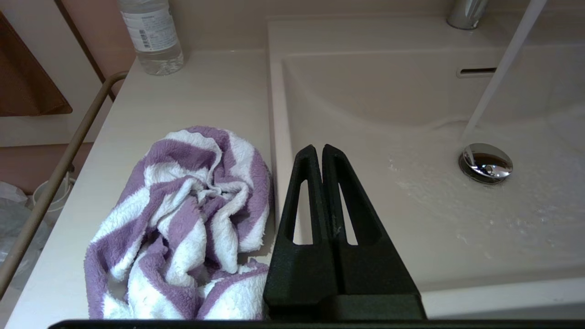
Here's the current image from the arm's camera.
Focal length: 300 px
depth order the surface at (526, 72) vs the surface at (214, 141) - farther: The surface at (526, 72)
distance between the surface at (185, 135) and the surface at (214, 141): 2.9 centimeters
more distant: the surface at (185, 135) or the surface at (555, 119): The surface at (555, 119)
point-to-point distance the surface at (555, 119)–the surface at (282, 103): 44.0 centimeters
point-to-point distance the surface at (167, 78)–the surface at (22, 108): 34.5 centimeters
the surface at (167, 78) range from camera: 49.0 centimeters
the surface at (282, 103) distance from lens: 34.1 centimeters
